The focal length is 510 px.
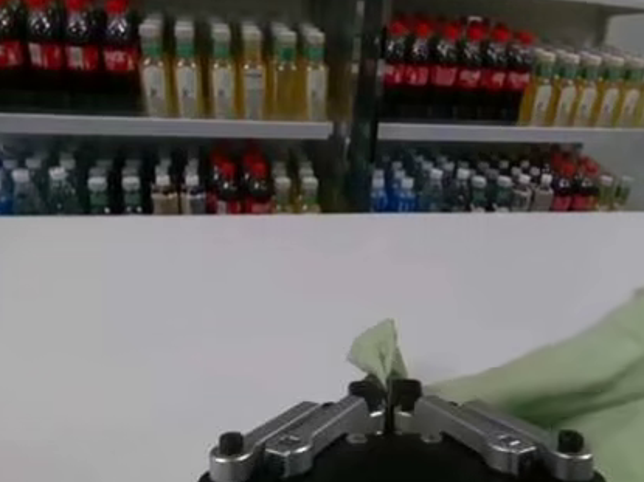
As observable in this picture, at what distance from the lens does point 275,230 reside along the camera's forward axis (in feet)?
1.795

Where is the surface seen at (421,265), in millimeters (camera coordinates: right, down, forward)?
(99, 25, 500)

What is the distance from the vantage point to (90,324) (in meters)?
0.388

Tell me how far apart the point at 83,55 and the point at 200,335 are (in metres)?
0.953

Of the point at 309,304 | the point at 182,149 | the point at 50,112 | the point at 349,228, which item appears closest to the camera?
the point at 309,304

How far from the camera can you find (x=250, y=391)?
1.107ft

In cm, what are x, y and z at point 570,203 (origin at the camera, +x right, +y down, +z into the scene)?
(75.7, -11.3, 150.4)

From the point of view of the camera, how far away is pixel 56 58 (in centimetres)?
110.6

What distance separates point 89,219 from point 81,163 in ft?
2.886

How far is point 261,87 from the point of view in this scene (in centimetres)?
121.5

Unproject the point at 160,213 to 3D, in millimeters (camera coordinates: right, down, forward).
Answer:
(-389, -66, 1268)

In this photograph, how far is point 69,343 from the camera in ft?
1.212

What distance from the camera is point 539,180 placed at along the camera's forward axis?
1482mm

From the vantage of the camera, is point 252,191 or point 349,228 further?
point 252,191

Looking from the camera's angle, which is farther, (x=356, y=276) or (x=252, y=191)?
(x=252, y=191)

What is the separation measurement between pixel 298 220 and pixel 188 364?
0.249 meters

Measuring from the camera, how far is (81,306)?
407 millimetres

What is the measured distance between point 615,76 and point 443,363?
1356 millimetres

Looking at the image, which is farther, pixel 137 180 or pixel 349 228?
pixel 137 180

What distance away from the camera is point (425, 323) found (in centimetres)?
41.4

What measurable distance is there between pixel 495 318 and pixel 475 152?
1307 millimetres

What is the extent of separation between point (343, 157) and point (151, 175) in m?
0.500

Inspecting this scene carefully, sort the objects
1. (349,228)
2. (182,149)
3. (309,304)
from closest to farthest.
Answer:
(309,304) → (349,228) → (182,149)
